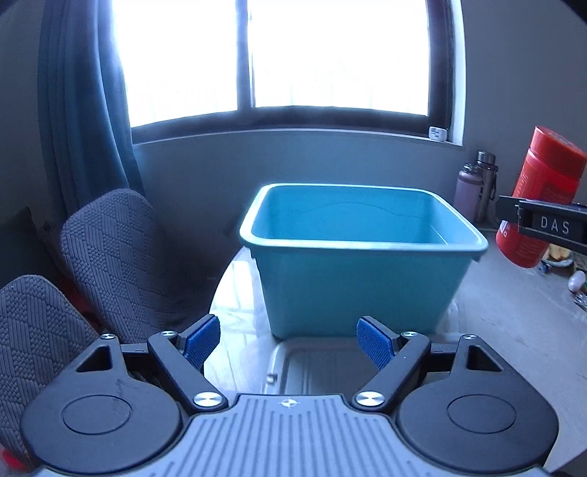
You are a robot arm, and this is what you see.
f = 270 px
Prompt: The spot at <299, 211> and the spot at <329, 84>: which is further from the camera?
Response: The spot at <329, 84>

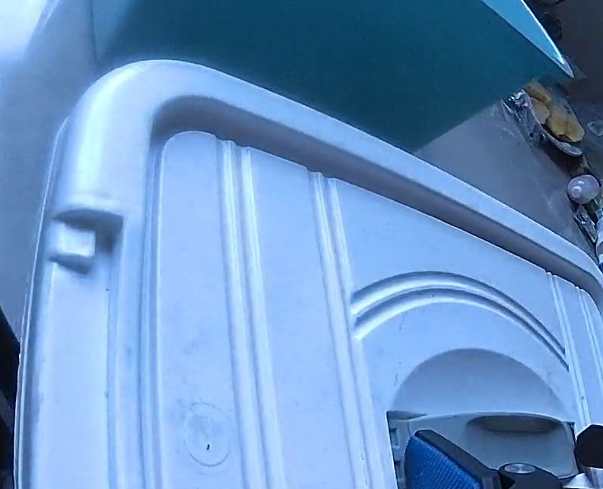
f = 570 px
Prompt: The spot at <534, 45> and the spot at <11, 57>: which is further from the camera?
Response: The spot at <534, 45>

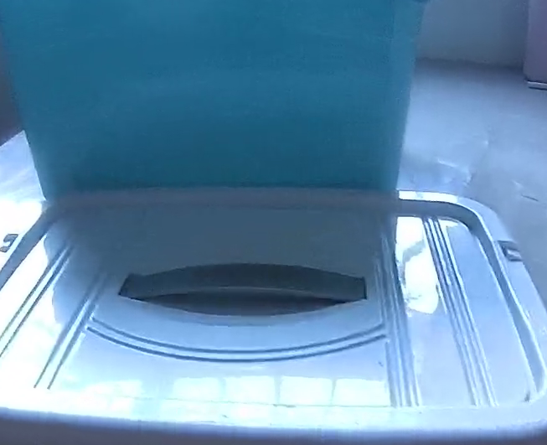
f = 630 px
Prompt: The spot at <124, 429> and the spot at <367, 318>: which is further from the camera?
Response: The spot at <367, 318>

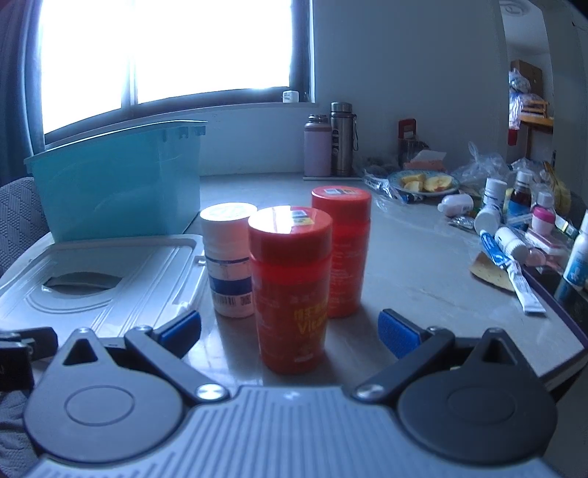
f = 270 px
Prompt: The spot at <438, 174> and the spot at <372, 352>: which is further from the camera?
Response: The spot at <438, 174>

